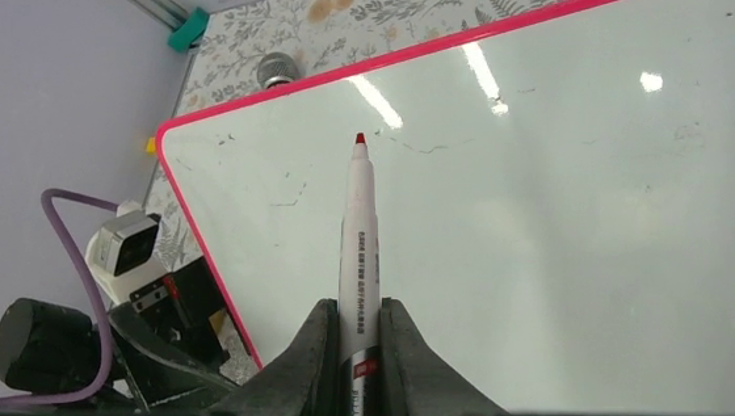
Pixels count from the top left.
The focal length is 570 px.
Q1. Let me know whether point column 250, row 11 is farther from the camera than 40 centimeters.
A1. yes

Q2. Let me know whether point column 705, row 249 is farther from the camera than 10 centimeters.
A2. yes

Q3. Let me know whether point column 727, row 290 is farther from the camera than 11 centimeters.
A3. yes

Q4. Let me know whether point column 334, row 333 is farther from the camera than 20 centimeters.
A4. no

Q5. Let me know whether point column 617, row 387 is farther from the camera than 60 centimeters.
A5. no

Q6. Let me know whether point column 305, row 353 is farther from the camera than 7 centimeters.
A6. yes

